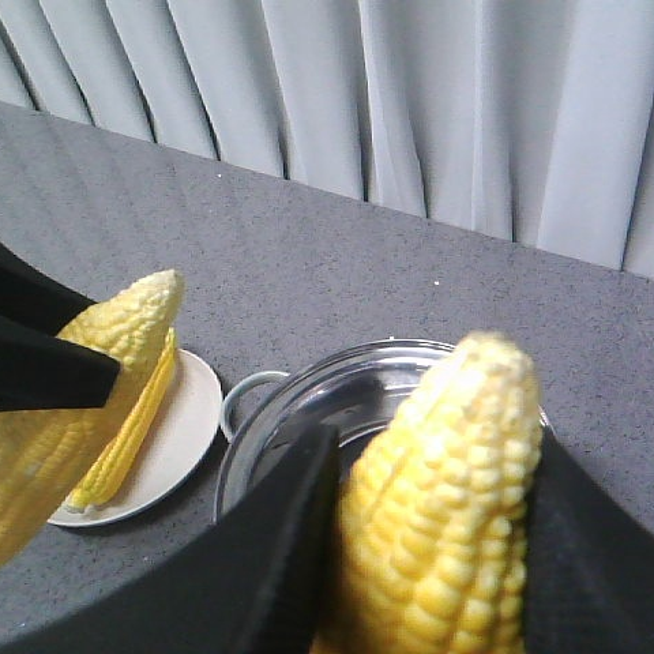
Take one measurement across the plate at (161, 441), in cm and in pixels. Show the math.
Physical size ≈ 16.6 cm
Opposite edges: (98, 525), (213, 373)
Apparent size = √((213 − 98)² + (525 − 373)²) = 191 px
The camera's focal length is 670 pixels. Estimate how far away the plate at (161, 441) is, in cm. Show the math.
Depth = focal length × physical size / apparent size = 670 × 16.6 / 191 = 58.2 cm
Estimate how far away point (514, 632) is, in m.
0.097
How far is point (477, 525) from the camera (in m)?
0.086
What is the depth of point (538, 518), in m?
0.091
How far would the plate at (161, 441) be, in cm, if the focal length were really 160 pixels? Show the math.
Depth = focal length × physical size / apparent size = 160 × 16.6 / 191 = 13.9 cm
